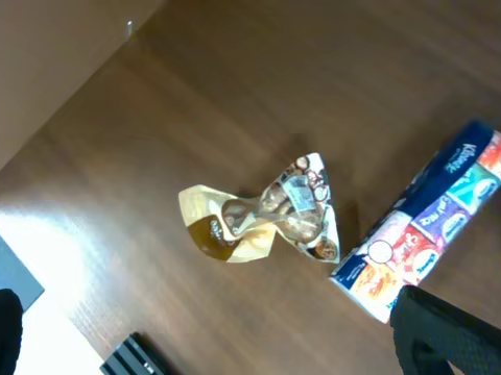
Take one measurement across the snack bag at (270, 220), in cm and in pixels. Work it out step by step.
True span ≈ 18.4 cm
Edges: (193, 240), (332, 205)
Span in the image = √((332 - 193)² + (240 - 205)²) = 143 px
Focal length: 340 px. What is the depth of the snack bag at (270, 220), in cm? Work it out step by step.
Depth = focal length × true span / span in the image = 340 × 18.4 / 143 = 43.7 cm
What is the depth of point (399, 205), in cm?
41.6
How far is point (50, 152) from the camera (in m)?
0.565
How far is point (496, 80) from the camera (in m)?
0.479
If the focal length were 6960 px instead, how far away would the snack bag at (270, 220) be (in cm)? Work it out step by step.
Depth = focal length × true span / span in the image = 6960 × 18.4 / 143 = 895.6 cm
